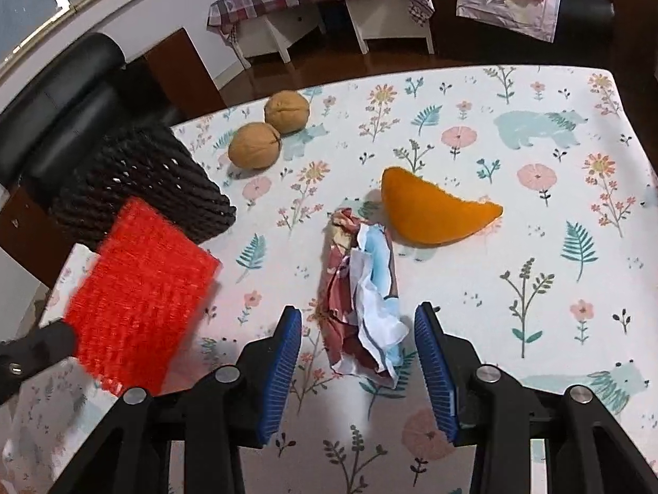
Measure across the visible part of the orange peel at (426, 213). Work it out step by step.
True span ≈ 4.8 cm
Edge pixels: (381, 197), (476, 232)
Span in pixels = √((476 - 381)² + (232 - 197)²) = 101 px
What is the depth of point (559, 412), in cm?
6.4
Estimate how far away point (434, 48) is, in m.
1.217
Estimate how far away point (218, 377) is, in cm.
7.4
